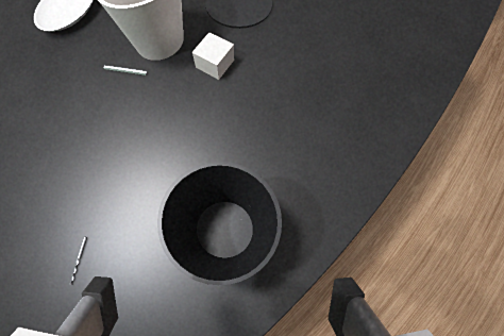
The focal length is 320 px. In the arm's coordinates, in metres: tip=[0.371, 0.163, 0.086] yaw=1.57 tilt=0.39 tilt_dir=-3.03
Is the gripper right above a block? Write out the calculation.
Block: at (214, 55)
Spot straight below the gripper: (230, 274)
Error right in the picture ≈ -0.017 m
Error up in the picture ≈ 0.220 m
Picture right, in the arm's axes = (cos(yaw), sin(yaw)) = (cos(1.57), sin(1.57)) = (0.001, 1.000)
Picture up, in the arm's axes = (-sin(yaw), cos(yaw)) = (-1.000, 0.001)
Move = error right × picture right + error up × picture up = -0.017 × (0.001, 1.000) + 0.220 × (-1.000, 0.001) = (-0.220, -0.017) m
Target = tip + move = (0.371, 0.163) + (-0.220, -0.017) = (0.151, 0.146) m
Distance to move = √((-0.220)² + (-0.017)²) = 0.221 m
Lined up (within 0.02 m)? 0.221 ≥ 0.02, so no
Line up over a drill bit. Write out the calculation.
Drill bit: at (78, 258)
Spot straight below the gripper: (230, 274)
Error right in the picture ≈ -0.161 m
Error up in the picture ≈ 0.008 m
Picture right, in the arm's axes = (cos(yaw), sin(yaw)) = (cos(1.57), sin(1.57)) = (0.001, 1.000)
Picture up, in the arm's axes = (-sin(yaw), cos(yaw)) = (-1.000, 0.001)
Move = error right × picture right + error up × picture up = -0.161 × (0.001, 1.000) + 0.008 × (-1.000, 0.001) = (-0.008, -0.161) m
Target = tip + move = (0.371, 0.163) + (-0.008, -0.161) = (0.363, 0.002) m
Distance to move = √((-0.008)² + (-0.161)²) = 0.161 m
Lined up to begin with (within 0.02 m)? 0.161 ≥ 0.02, so no
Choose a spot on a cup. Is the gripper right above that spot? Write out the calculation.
Cup: at (220, 224)
Spot straight below the gripper: (230, 274)
Error right in the picture ≈ -0.012 m
Error up in the picture ≈ 0.050 m
Picture right, in the arm's axes = (cos(yaw), sin(yaw)) = (cos(1.57), sin(1.57)) = (0.001, 1.000)
Picture up, in the arm's axes = (-sin(yaw), cos(yaw)) = (-1.000, 0.001)
Move = error right × picture right + error up × picture up = -0.012 × (0.001, 1.000) + 0.050 × (-1.000, 0.001) = (-0.050, -0.012) m
Target = tip + move = (0.371, 0.163) + (-0.050, -0.012) = (0.321, 0.151) m
Distance to move = √((-0.050)² + (-0.012)²) = 0.051 m
Lined up (within 0.02 m)? 0.051 ≥ 0.02, so no
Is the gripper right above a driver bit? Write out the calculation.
Driver bit: at (126, 70)
Spot straight below the gripper: (230, 274)
Error right in the picture ≈ -0.124 m
Error up in the picture ≈ 0.225 m
Picture right, in the arm's axes = (cos(yaw), sin(yaw)) = (cos(1.57), sin(1.57)) = (0.001, 1.000)
Picture up, in the arm's axes = (-sin(yaw), cos(yaw)) = (-1.000, 0.001)
Move = error right × picture right + error up × picture up = -0.124 × (0.001, 1.000) + 0.225 × (-1.000, 0.001) = (-0.225, -0.124) m
Target = tip + move = (0.371, 0.163) + (-0.225, -0.124) = (0.146, 0.039) m
Distance to move = √((-0.225)² + (-0.124)²) = 0.257 m
Lined up (within 0.02 m)? 0.257 ≥ 0.02, so no
